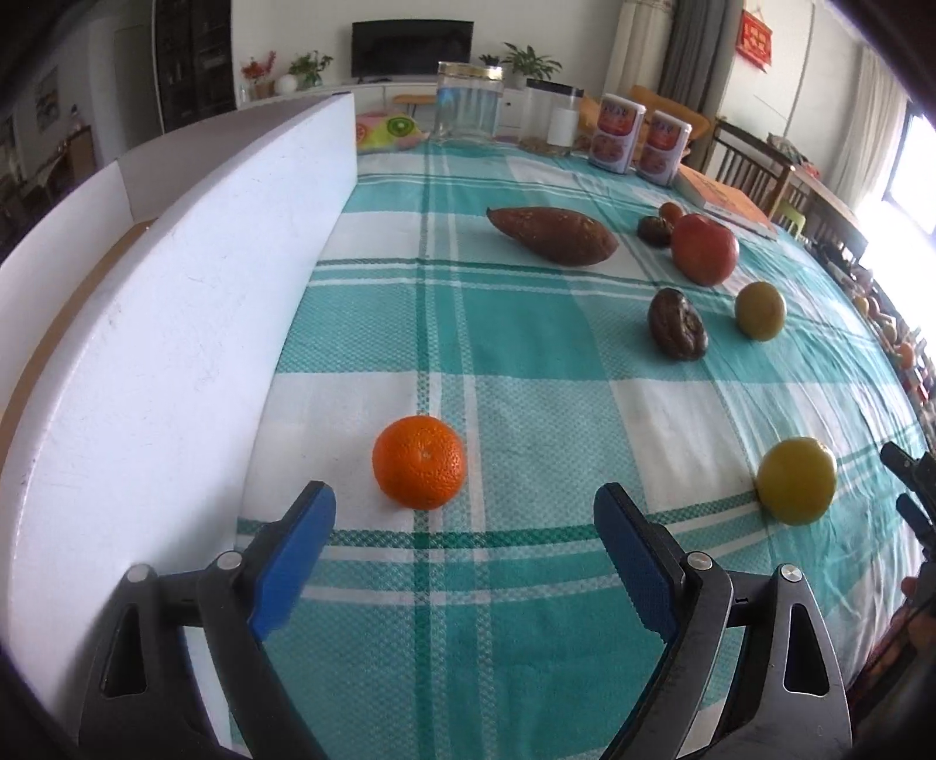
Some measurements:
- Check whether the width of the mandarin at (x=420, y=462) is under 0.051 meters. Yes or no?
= yes
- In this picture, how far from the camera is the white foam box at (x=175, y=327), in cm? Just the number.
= 8.2
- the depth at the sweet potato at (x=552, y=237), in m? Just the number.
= 0.228
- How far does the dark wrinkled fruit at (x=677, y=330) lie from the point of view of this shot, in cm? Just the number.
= 18.3
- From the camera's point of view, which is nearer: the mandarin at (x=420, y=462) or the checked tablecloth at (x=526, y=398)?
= mandarin
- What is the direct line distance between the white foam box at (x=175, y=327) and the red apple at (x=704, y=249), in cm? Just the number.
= 33.6
